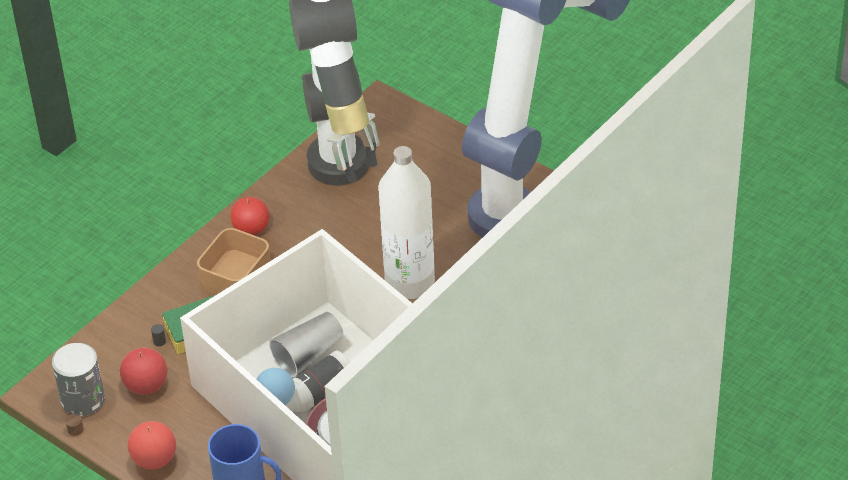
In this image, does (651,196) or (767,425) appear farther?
(767,425)

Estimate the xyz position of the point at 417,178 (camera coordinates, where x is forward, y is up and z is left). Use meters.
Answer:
(3.776, 0.103, 0.011)

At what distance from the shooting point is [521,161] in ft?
12.837

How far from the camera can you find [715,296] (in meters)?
4.014

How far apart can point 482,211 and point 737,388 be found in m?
1.038

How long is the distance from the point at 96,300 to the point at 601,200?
1928 millimetres

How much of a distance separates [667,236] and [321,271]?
603 mm

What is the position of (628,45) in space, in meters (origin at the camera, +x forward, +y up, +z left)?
(5.620, 0.483, -0.508)

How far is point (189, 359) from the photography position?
3.765 meters

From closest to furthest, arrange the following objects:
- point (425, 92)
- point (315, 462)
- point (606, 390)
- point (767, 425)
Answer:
point (315, 462) → point (606, 390) → point (767, 425) → point (425, 92)

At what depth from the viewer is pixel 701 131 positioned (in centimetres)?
363.3

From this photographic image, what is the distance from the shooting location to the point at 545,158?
210.47 inches

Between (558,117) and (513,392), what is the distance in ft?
6.669

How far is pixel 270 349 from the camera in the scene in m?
3.830

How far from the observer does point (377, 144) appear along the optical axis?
3822 millimetres

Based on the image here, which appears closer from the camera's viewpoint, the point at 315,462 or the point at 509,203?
the point at 315,462

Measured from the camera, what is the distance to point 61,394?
3.755 meters
